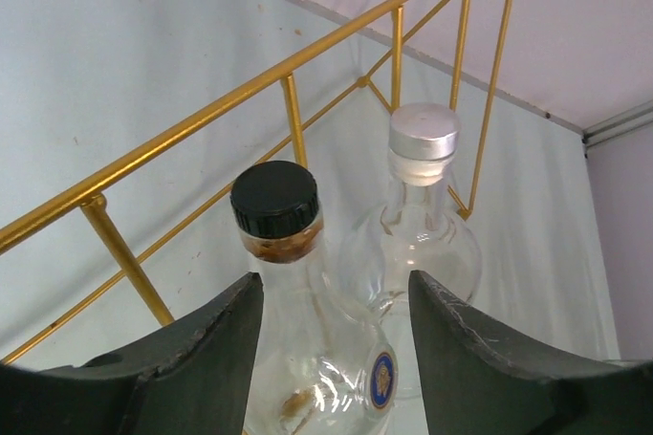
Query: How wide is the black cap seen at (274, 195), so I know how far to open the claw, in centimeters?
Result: Best guess: 2.7 centimeters.
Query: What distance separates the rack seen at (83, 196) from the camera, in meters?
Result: About 0.109 meters.
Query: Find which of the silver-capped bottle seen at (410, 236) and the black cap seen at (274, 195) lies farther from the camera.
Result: The silver-capped bottle lies farther out.
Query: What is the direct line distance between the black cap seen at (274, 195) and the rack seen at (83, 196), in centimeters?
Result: Roughly 5.2 centimeters.
